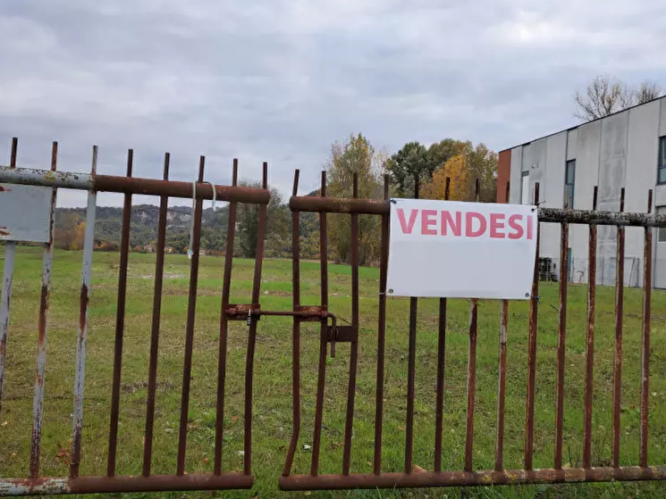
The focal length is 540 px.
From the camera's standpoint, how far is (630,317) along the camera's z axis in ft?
41.1

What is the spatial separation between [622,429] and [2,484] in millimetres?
5257

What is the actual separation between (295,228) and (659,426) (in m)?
4.47

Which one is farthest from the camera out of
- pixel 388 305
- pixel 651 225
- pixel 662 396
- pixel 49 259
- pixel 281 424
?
pixel 388 305

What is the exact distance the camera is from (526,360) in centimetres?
767

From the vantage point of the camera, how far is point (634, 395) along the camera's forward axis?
652 centimetres

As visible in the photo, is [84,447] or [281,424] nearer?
[84,447]

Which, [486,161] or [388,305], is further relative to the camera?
[486,161]

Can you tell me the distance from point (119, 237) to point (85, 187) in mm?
510

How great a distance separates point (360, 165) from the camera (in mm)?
38809

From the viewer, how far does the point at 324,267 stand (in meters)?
3.27

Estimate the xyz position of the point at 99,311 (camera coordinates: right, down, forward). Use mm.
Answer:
(-4735, 1270, 10687)

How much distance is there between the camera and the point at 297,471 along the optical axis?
12.7 feet

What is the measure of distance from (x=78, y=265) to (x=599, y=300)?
14.0 m

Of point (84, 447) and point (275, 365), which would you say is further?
point (275, 365)

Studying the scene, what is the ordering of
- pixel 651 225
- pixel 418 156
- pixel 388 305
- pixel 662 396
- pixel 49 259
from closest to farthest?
pixel 49 259 → pixel 651 225 → pixel 662 396 → pixel 388 305 → pixel 418 156

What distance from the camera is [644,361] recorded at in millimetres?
3806

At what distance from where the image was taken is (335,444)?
4.42 metres

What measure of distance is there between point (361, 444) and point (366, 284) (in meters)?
14.3

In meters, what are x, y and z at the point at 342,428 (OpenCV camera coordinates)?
(0.09, 1.61, 4.78)

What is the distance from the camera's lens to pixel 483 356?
784cm

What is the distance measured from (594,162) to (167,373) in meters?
27.5

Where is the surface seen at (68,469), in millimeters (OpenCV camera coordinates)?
(-1866, 1551, 3684)
